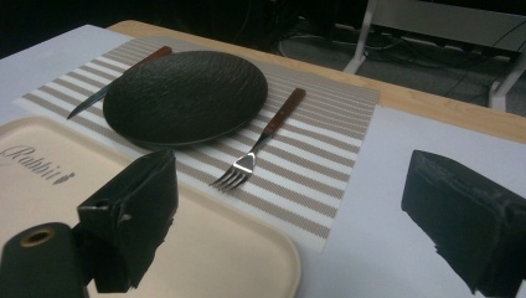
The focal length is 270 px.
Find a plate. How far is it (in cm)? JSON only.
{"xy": [190, 96], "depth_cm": 36.7}
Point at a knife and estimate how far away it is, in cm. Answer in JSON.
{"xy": [165, 51], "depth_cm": 45.6}
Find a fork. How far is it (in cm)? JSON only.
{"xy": [240, 170], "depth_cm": 28.6}
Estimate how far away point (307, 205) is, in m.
0.257
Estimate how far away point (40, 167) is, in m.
0.287
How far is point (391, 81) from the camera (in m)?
1.537
